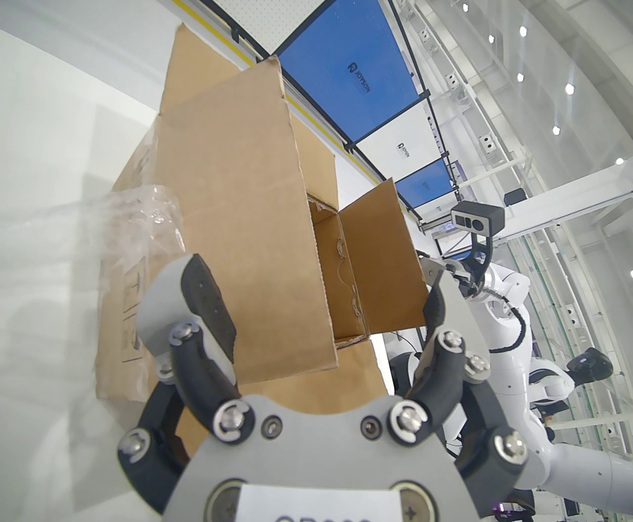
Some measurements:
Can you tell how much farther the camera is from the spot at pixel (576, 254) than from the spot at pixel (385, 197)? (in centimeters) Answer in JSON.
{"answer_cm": 450.3}
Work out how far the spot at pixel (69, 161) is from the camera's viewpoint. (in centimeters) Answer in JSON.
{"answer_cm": 26.5}
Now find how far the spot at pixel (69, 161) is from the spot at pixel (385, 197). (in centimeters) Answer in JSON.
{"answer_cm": 41.9}
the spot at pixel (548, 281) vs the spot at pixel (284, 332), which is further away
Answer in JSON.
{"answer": "spot at pixel (548, 281)"}
